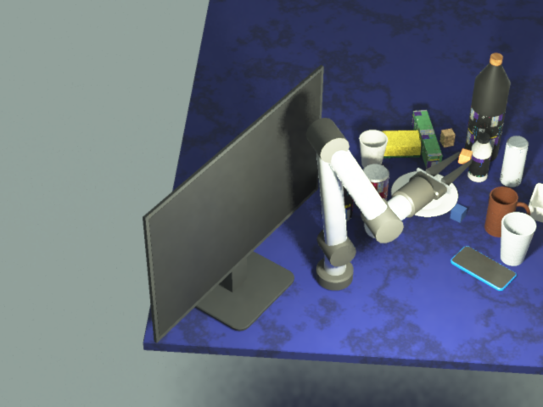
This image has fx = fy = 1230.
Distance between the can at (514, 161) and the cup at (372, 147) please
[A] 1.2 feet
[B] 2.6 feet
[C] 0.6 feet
[A]
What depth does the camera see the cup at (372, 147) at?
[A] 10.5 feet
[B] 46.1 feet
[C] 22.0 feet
[A]
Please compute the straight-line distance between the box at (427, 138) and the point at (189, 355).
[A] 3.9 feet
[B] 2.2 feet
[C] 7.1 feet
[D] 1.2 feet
[A]
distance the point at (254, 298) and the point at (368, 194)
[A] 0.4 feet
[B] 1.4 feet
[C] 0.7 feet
[B]
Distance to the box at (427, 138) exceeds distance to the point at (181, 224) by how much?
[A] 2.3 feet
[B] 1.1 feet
[A]
